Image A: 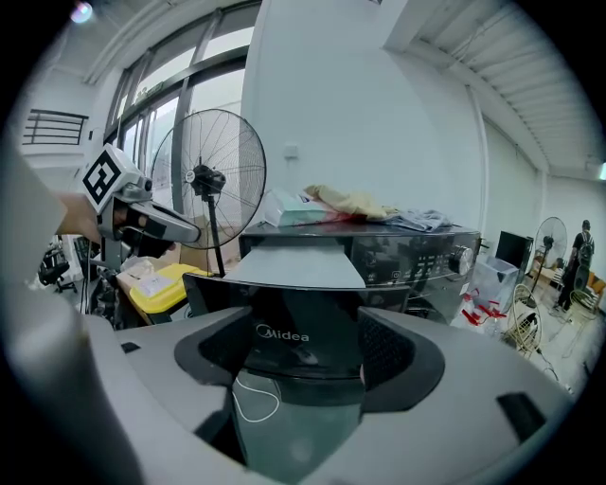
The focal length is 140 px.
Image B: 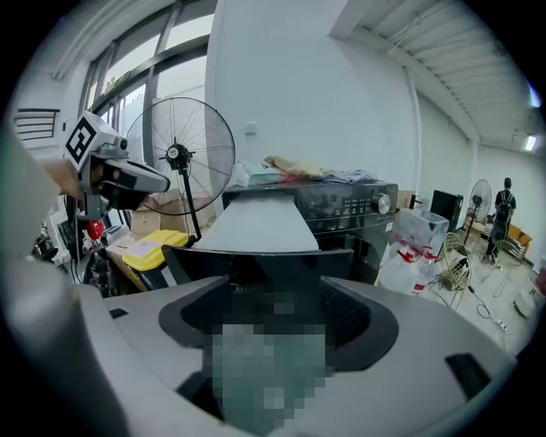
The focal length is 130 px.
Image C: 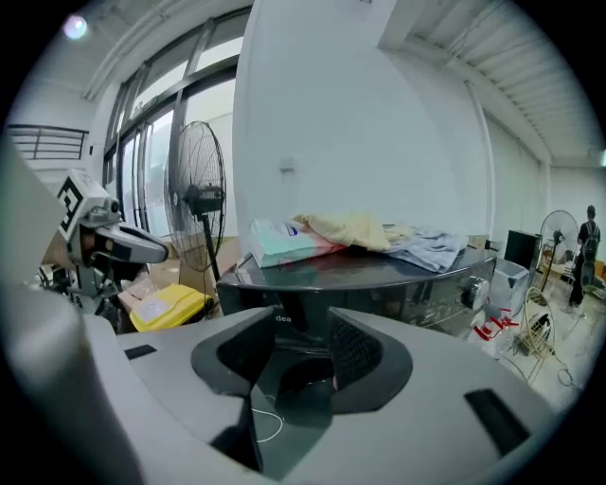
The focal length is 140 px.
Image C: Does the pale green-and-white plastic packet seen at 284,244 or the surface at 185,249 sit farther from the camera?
the surface at 185,249
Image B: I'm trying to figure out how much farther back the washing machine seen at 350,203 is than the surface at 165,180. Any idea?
7.1 inches
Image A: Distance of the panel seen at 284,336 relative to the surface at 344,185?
39.6 inches
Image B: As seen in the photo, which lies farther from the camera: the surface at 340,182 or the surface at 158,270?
the surface at 158,270
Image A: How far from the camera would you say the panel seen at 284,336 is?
4.0 inches
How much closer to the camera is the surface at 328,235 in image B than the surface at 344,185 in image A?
22.6 inches
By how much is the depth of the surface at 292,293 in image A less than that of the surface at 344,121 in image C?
27.0 inches
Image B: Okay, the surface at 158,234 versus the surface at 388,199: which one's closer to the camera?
the surface at 388,199
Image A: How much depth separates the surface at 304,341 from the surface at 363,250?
5.3 inches
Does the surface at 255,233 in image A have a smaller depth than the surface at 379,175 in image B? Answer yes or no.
yes
